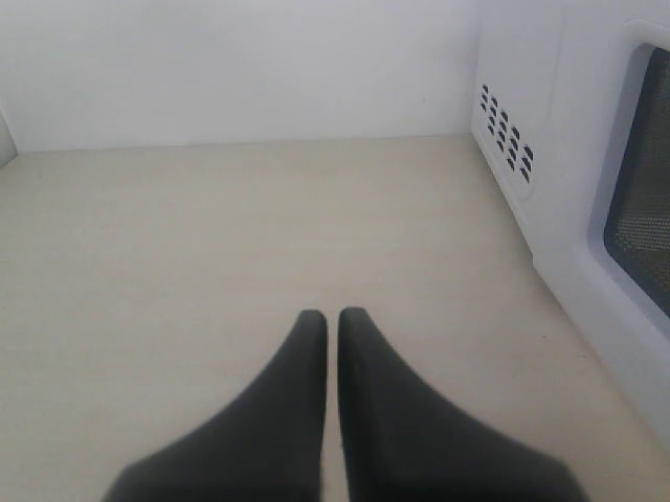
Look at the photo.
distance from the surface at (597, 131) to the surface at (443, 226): 17.9 cm
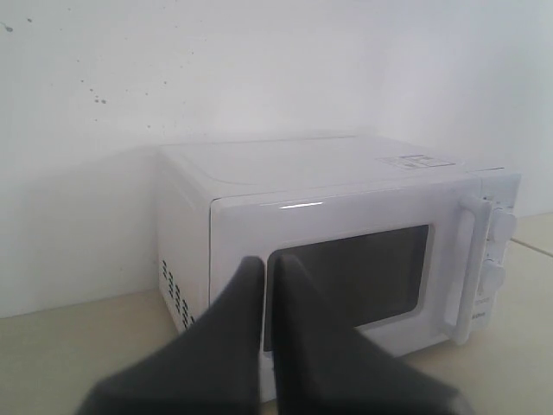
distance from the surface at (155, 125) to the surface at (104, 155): 8.5 cm
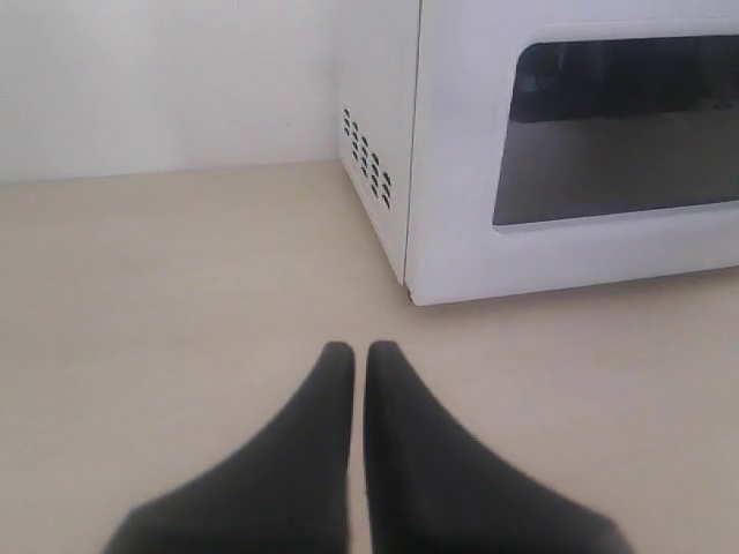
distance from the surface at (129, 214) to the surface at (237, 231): 11.7 cm
